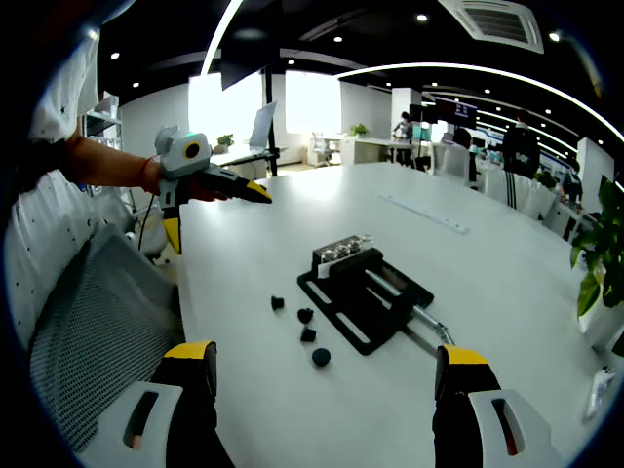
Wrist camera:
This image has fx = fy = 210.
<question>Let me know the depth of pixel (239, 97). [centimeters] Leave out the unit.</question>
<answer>306.8</answer>
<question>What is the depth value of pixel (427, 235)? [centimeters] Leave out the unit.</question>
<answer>41.4</answer>
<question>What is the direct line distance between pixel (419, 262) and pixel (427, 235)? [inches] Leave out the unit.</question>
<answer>4.5</answer>
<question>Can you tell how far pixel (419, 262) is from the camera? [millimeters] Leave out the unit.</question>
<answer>335</answer>
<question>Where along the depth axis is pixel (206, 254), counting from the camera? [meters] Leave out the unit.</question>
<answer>0.356</answer>
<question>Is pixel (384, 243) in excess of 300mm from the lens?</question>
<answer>Yes.</answer>
